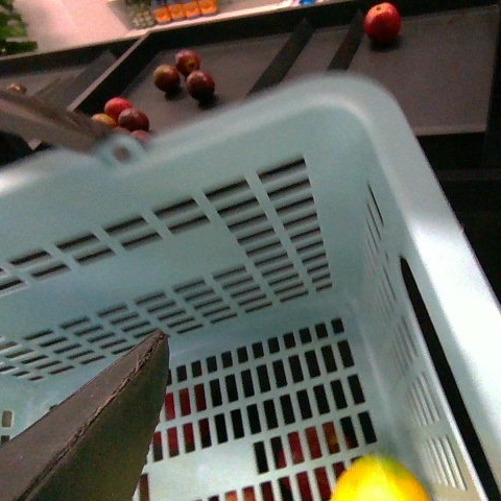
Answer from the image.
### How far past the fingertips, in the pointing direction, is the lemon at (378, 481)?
The lemon at (378, 481) is 7.8 centimetres ahead.

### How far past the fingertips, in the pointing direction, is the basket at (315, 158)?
The basket at (315, 158) is 13.0 centimetres ahead.

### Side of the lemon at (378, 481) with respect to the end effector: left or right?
My answer: right.

